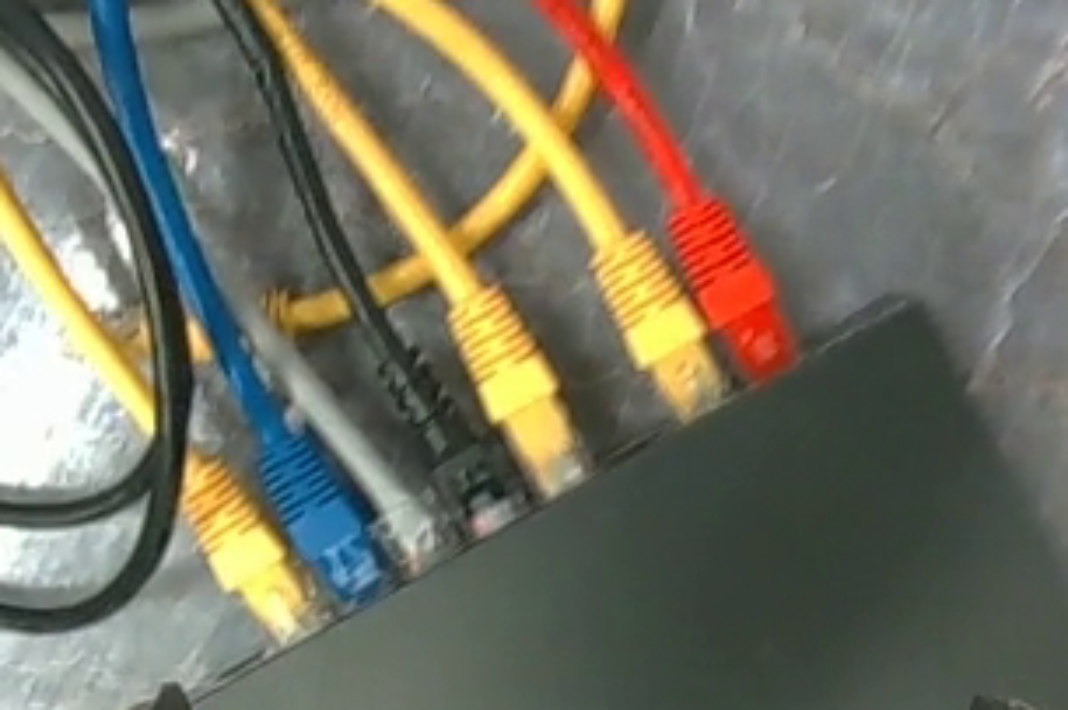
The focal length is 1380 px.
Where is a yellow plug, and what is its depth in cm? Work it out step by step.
Location: (660, 327)
Edge pixels: (618, 241), (702, 410)
Size in pixels = √((702 - 618)² + (410 - 241)²) = 189 px
Real size ≈ 3.4 cm
Distance from the camera = focal length · real size / size in pixels = 1380 · 3.4 / 189 = 24.8 cm
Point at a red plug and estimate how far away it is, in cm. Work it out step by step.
Location: (730, 285)
Edge pixels: (691, 204), (776, 373)
Size in pixels = √((776 - 691)² + (373 - 204)²) = 189 px
Real size ≈ 3.4 cm
Distance from the camera = focal length · real size / size in pixels = 1380 · 3.4 / 189 = 24.8 cm
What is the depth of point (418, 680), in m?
0.255
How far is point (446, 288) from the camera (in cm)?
25.1
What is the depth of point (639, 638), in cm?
25.3
